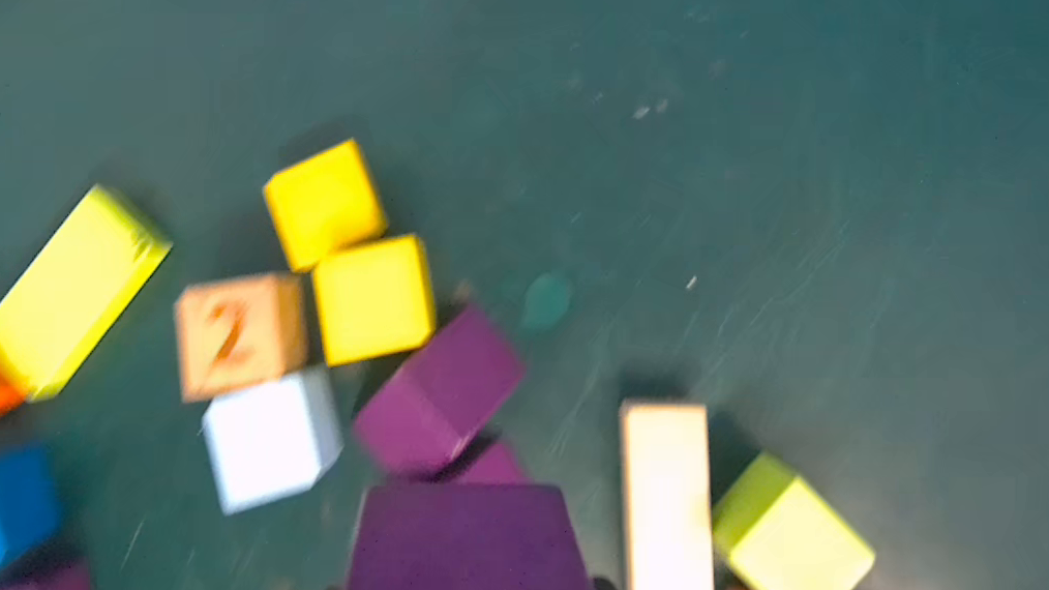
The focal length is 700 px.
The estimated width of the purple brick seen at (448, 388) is 3 centimeters.
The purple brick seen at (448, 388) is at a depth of 22 centimeters.
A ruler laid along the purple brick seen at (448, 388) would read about 6 centimeters.
